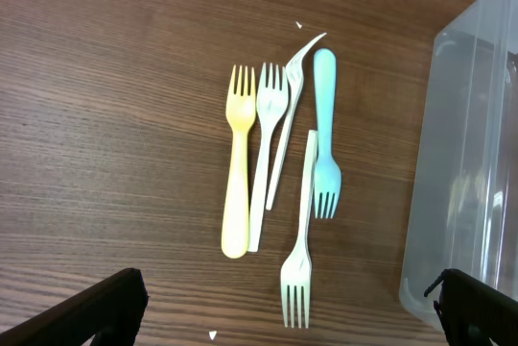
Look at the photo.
### If the arms must not cross, with one working from the image's left and the other from its right, which object goes to the right arm, the yellow fork at <241, 99> or the blue fork at <328, 178>?
the blue fork

### Which way would a fan aimed from the blue handle at the yellow fork at <241, 99> push the air, left or right as seen by the camera?
left

### After mirroring the image top-to-bottom, which would appear higher, the blue fork at <328, 178> or the yellow fork at <241, 99>?
the blue fork

### Is the container at <506, 203> most distant from the right or left edge of the photo?
left

